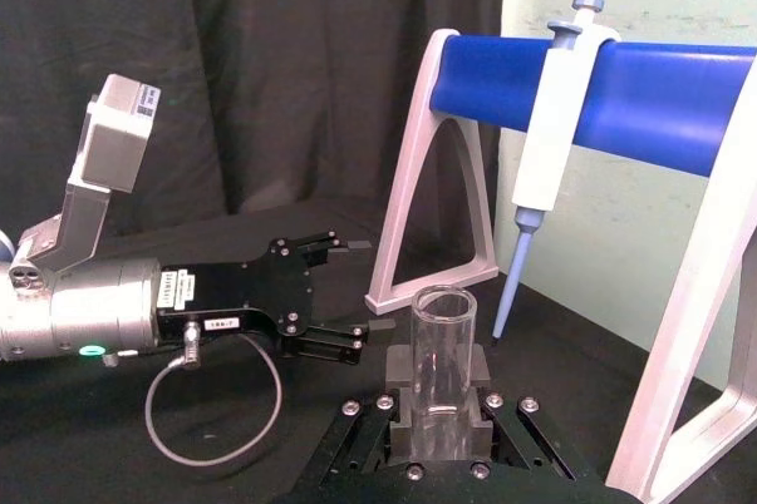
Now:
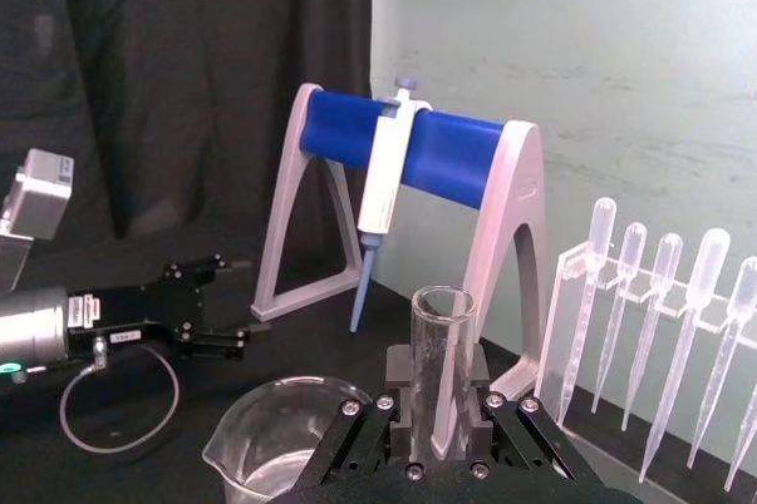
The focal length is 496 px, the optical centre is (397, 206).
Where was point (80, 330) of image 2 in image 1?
[171, 312]
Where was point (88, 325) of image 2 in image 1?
[180, 306]
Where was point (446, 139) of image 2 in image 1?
[648, 78]
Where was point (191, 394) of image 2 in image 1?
[297, 400]
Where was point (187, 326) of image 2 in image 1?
[293, 317]
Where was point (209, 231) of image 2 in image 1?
[321, 211]
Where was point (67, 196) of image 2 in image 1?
[145, 136]
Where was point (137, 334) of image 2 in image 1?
[235, 321]
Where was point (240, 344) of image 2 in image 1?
[357, 344]
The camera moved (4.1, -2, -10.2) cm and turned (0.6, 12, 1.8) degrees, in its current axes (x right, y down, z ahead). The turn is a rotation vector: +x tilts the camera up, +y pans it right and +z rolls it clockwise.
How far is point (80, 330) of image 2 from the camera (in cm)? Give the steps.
Same point in image 1: (171, 312)
Lens distortion: small
Without the rotation = (171, 312) rotated by (-0.6, -12, -1.8) degrees = (33, 342)
Disparity in x = 33 - 80 = -47 px
Pixels from centre = 33 - 397 = -364 px
Depth = (focal length * move right - pixels from centre * move ahead) / disparity = (496 * 4.1 - (-364) * (-10.2)) / (-47) = (2033.6 - 3712.8) / (-47) = -1679.2 / (-47) = 35.7 cm
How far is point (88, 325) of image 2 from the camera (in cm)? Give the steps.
Same point in image 1: (180, 306)
Lens distortion: small
Without the rotation = (180, 306) rotated by (-0.6, -12, -1.8) degrees = (45, 334)
Disparity in x = 45 - 88 = -43 px
Pixels from centre = 45 - 397 = -352 px
Depth = (focal length * move right - pixels from centre * move ahead) / disparity = (496 * 4.1 - (-352) * (-10.2)) / (-43) = (2033.6 - 3590.4) / (-43) = -1556.8 / (-43) = 36.2 cm
